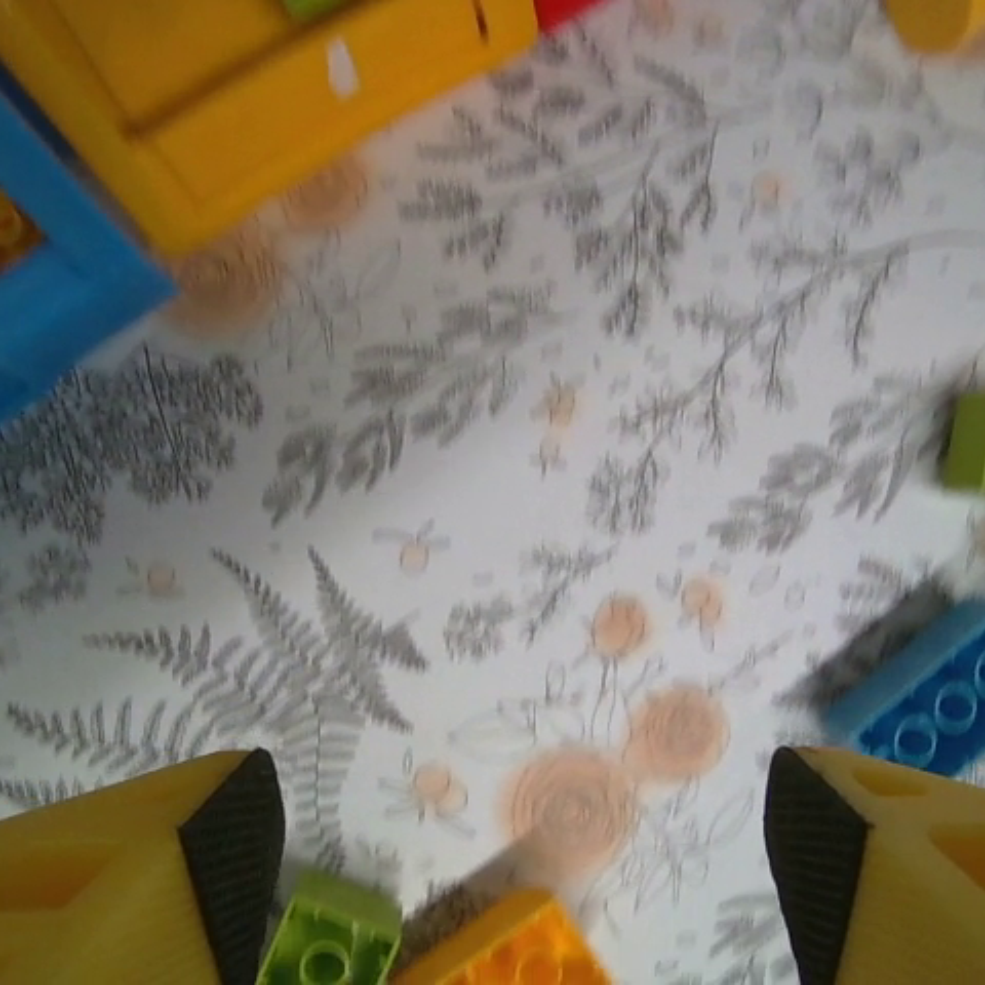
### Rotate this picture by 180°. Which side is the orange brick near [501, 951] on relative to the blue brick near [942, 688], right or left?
right

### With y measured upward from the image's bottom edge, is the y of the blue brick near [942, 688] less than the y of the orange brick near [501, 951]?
no

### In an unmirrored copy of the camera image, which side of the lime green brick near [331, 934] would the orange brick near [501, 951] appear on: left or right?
right

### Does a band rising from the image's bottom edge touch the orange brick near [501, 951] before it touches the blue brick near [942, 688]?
yes

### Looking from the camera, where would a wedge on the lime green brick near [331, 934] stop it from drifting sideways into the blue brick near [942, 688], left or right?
right

